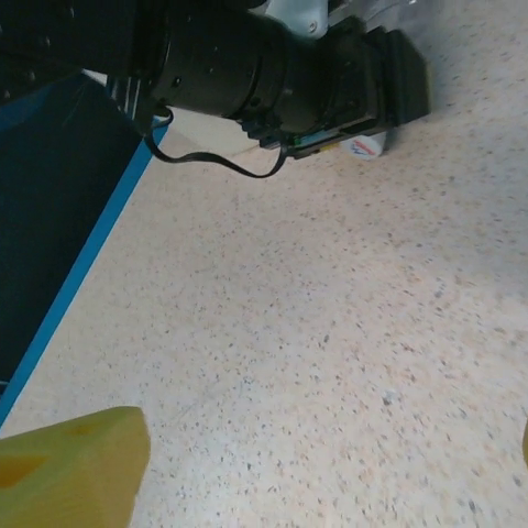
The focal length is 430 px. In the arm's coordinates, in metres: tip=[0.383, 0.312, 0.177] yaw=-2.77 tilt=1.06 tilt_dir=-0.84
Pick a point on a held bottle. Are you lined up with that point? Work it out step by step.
Held bottle: pixel (362, 145)
Where the gripper would land if it went straight down: (509, 467)
Error right in the image ≈ -0.057 m
Error up in the image ≈ 0.224 m
Image right, in the arm's axes = (cos(yaw), sin(yaw)) = (cos(-2.77), sin(-2.77)) = (-0.932, -0.363)
Image up, in the arm's axes = (-sin(yaw), cos(yaw)) = (0.363, -0.932)
Move = error right × image right + error up × image up = -0.057 × (-0.932, -0.363) + 0.224 × (0.363, -0.932) = (0.134, -0.188) m
New position = tip + move = (0.383, 0.312) + (0.134, -0.188) = (0.517, 0.124) m
Distance to move = √(0.134² + (-0.188)²) = 0.231 m
Lined up (within 0.02 m)? 0.231 ≥ 0.02, so no
